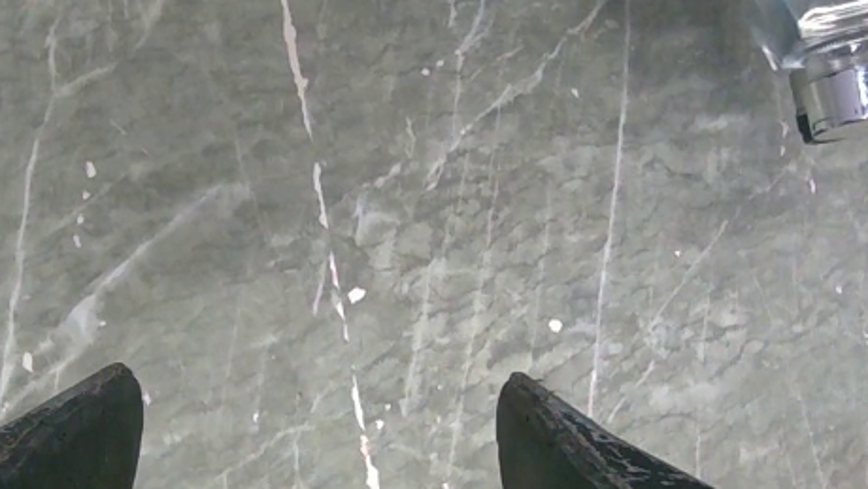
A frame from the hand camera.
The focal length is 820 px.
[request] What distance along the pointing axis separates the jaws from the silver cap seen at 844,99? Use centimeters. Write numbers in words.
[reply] Seventeen centimetres.
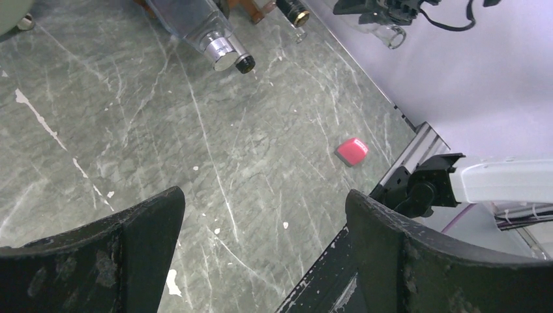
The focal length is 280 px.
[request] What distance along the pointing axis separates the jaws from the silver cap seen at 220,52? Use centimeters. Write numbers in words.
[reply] Twenty-one centimetres.
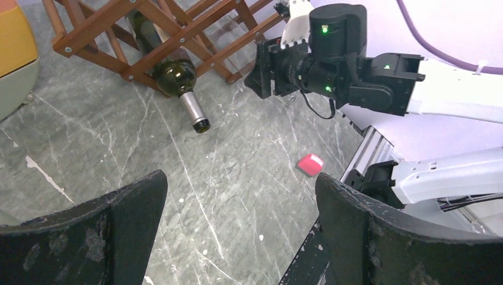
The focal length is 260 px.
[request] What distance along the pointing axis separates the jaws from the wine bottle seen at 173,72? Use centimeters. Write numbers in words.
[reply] Twenty-nine centimetres.
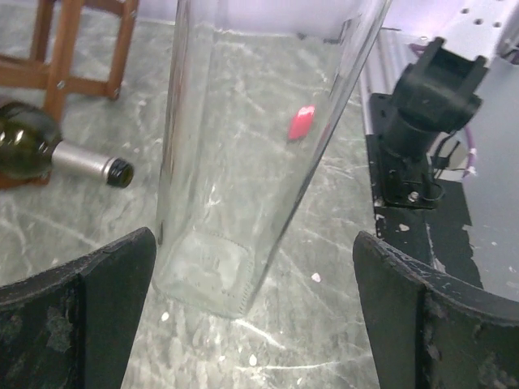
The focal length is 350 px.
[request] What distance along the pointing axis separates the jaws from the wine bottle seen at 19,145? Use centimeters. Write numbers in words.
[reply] Sixteen centimetres.
